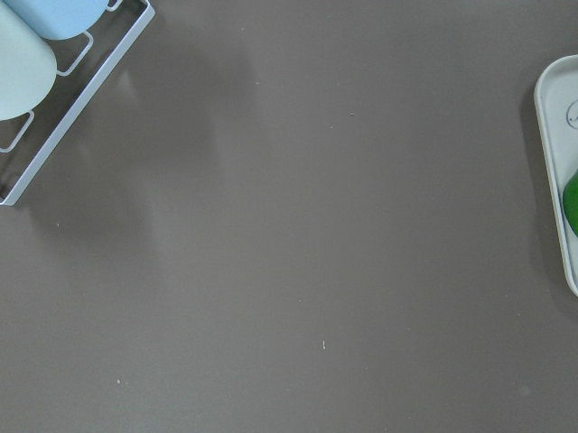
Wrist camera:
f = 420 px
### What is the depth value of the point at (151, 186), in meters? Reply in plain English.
The point at (151, 186) has a depth from the camera of 0.38 m.

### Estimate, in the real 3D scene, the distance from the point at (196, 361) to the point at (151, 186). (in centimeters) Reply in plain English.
The segment joining the point at (196, 361) and the point at (151, 186) has a length of 16 cm.

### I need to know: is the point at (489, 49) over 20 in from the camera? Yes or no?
no

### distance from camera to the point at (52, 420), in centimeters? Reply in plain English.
The camera sees the point at (52, 420) at a depth of 38 cm.

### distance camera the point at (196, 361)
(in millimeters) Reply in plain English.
Relative to the camera, the point at (196, 361) sits at a depth of 378 mm.

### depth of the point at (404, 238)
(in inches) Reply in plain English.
The depth of the point at (404, 238) is 15 in.

